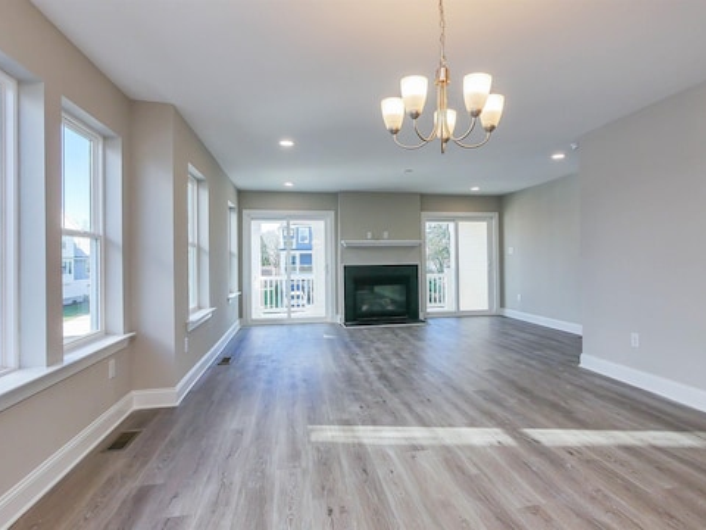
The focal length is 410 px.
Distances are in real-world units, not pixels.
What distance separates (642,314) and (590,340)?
70 centimetres

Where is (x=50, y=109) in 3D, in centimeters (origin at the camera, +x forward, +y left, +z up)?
(228, 163, 84)

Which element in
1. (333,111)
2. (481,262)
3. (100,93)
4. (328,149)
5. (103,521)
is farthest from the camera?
(481,262)

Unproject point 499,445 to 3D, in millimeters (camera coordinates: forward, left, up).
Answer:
(2504, -919, -1126)

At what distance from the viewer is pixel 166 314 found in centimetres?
331

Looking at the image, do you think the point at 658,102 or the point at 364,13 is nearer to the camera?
the point at 364,13

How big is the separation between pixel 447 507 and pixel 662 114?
344 cm

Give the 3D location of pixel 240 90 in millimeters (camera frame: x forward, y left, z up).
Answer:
(3072, 830, 1298)

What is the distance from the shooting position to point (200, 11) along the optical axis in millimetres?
2096

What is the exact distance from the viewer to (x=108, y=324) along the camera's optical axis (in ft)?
10.2

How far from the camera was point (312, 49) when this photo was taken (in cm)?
246

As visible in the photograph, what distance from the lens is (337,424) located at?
9.48ft

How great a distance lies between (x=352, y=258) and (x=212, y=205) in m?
3.07

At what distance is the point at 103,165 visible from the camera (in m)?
3.06

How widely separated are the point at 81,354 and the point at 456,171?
4835 mm

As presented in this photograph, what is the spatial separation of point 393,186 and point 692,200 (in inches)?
175

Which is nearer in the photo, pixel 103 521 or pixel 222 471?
pixel 103 521

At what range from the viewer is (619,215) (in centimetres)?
371

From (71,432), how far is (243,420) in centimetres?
103

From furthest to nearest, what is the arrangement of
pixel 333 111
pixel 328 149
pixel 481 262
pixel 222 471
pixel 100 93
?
pixel 481 262
pixel 328 149
pixel 333 111
pixel 100 93
pixel 222 471

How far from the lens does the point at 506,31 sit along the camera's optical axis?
2.24 metres

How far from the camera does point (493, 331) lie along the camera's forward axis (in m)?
6.29

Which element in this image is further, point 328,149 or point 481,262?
point 481,262
